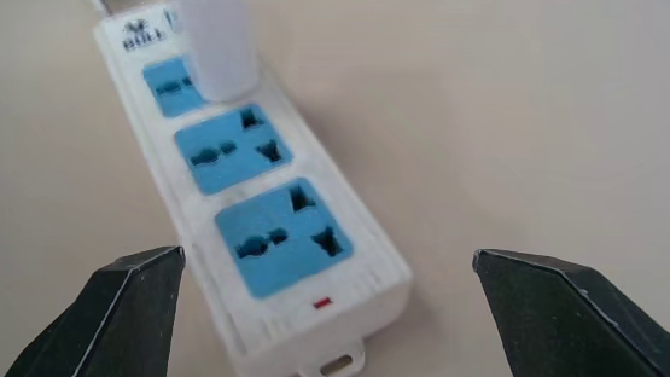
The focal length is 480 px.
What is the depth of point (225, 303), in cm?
14.2
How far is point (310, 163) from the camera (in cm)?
17.6
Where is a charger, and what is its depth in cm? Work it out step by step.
Pixel: (205, 15)
Edges: (182, 21), (244, 0)
Size in pixels = sqrt((244 - 182)**2 + (21 - 0)**2) = 65 px
Real size ~ 2.3 cm
Depth = focal length * real size / size in pixels = 480 * 2.3 / 65 = 17.0 cm
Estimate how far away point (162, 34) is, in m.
0.217
